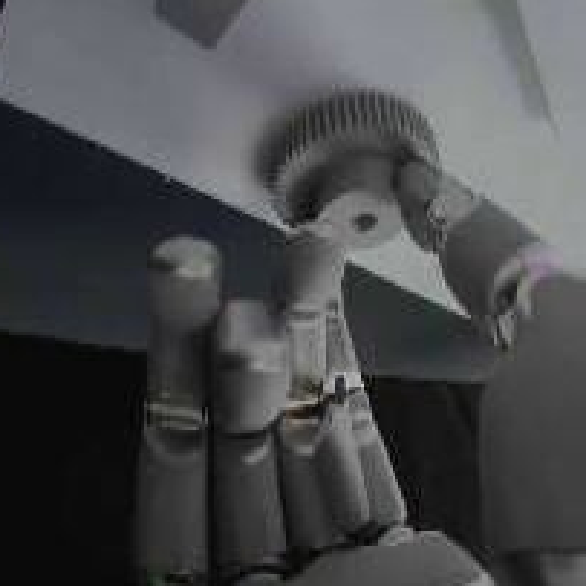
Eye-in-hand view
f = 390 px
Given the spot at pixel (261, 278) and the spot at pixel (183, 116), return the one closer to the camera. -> The spot at pixel (183, 116)
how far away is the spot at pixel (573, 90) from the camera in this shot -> 9.6 centimetres
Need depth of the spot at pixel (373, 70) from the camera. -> 10.6 centimetres
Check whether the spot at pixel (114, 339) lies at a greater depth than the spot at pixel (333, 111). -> Yes
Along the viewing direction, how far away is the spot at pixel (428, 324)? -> 32.5 centimetres
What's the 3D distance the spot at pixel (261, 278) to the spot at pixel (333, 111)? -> 10.8 centimetres
